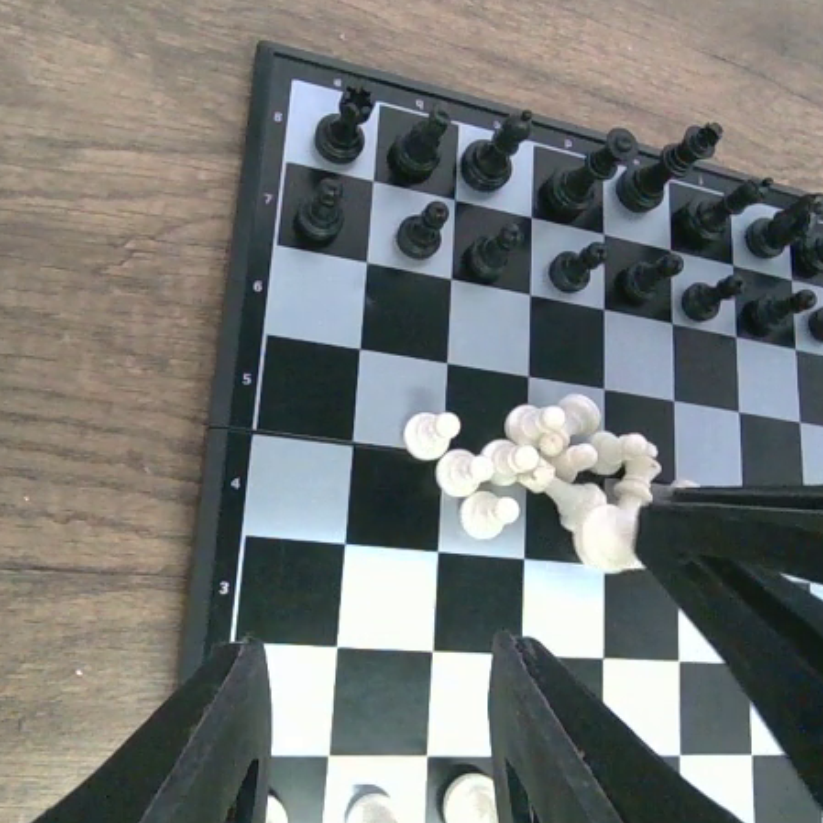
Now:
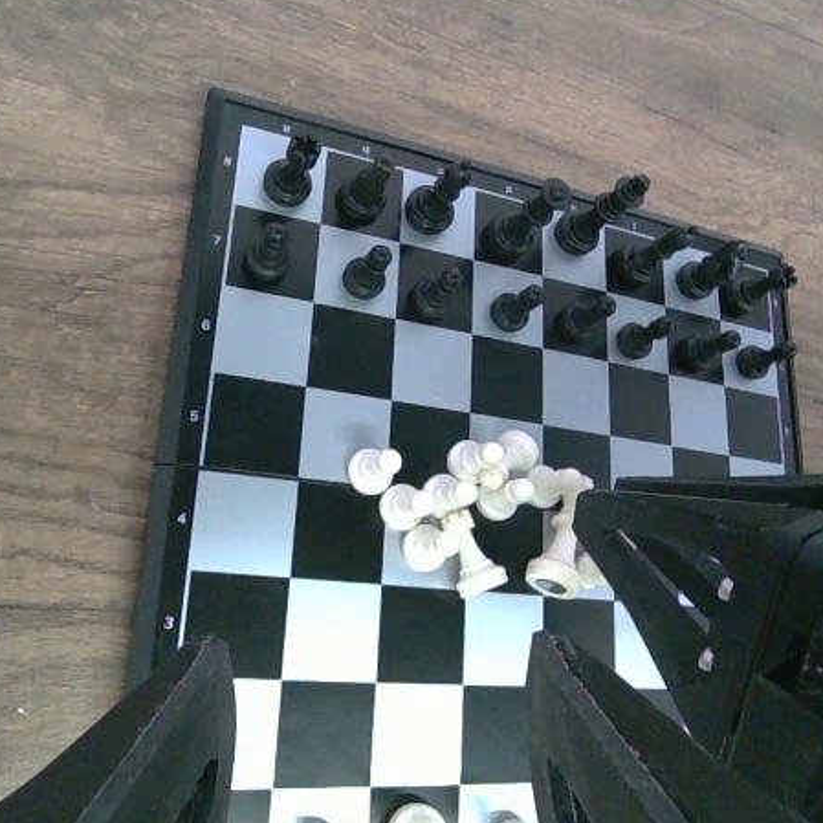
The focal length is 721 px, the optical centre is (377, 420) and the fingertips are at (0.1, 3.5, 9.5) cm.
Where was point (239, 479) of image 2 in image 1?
[293, 444]
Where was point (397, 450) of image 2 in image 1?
[454, 414]
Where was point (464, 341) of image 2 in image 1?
[522, 303]
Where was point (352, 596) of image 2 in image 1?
[408, 563]
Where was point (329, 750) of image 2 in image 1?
[385, 719]
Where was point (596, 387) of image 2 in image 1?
[660, 350]
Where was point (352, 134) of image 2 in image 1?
[405, 88]
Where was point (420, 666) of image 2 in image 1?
[477, 634]
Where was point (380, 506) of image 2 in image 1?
[437, 472]
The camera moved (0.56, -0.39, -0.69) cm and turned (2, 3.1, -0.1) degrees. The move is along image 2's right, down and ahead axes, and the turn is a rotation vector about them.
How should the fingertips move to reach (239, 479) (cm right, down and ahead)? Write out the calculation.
Same point in image 1: (293, 444)
Lens distortion: small
Corrected for the turn = (293, 444) rotated by (-2, -3.1, 0.1) degrees = (253, 469)
Disparity in x = 253 - 239 = 14 px
Pixels from centre = 253 - 377 = -124 px
Depth = (focal length × move right - pixels from centre × move ahead) / disparity = (721 × 0.56 - (-124) × (-0.69)) / 14 = (403.76 - 85.56) / 14 = 318.2 / 14 = 22.7 cm
Right of the camera = (x - centre x) × depth / focal length = (239 - 377) × 22.7 / 721 = -4.3 cm
Down from the camera = (y - centre y) × depth / focal length = (479 - 420) × 22.7 / 721 = 1.9 cm
From the fingertips = (right, down, depth) - fingertips = (-4.3, 1.9, 22.7) - (0.1, 3.5, 9.5) = (-4.4, -1.6, 13.2) cm
Between the fingers? no
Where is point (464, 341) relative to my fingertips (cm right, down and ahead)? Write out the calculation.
Same point in image 1: (522, 303)
Lens distortion: small
Corrected for the turn = (522, 303) rotated by (-2, -3.1, 0.1) degrees = (481, 330)
Disparity in x = 481 - 464 = 17 px
Pixels from centre = 481 - 377 = 104 px
Depth = (focal length × move right - pixels from centre × move ahead) / disparity = (721 × 0.56 - 104 × (-0.69)) / 17 = (403.76 - (-71.76)) / 17 = 475.52 / 17 = 28.0 cm
Right of the camera = (x - centre x) × depth / focal length = (464 - 377) × 28.0 / 721 = 3.4 cm
Down from the camera = (y - centre y) × depth / focal length = (341 - 420) × 28.0 / 721 = -3.1 cm
From the fingertips = (right, down, depth) - fingertips = (3.4, -3.1, 28.0) - (0.1, 3.5, 9.5) = (3.3, -6.6, 18.5) cm
Between the fingers? no
